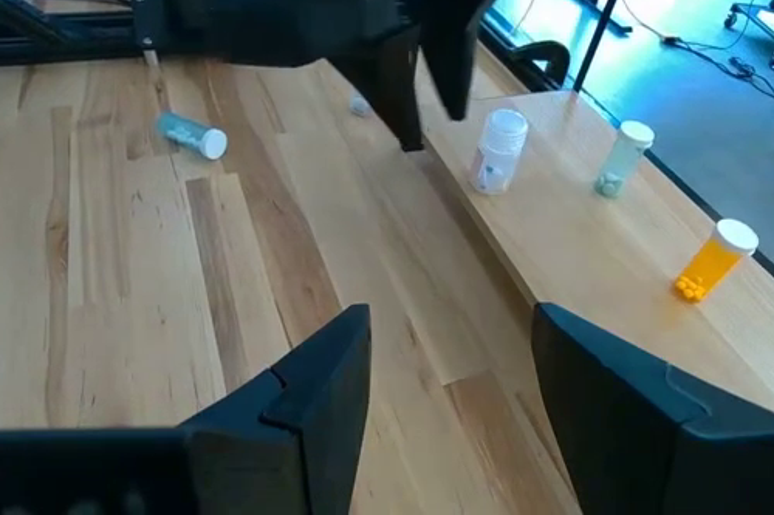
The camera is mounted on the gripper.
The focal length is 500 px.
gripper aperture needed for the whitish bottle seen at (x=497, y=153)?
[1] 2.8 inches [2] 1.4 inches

[2]

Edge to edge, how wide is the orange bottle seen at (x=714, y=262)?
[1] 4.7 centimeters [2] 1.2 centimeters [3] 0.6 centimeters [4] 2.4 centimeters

[4]

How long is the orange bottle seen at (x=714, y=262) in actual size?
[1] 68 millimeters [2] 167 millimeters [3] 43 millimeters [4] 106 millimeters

[1]

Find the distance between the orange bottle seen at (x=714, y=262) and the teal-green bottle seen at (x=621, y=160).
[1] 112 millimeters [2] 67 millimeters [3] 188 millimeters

[1]

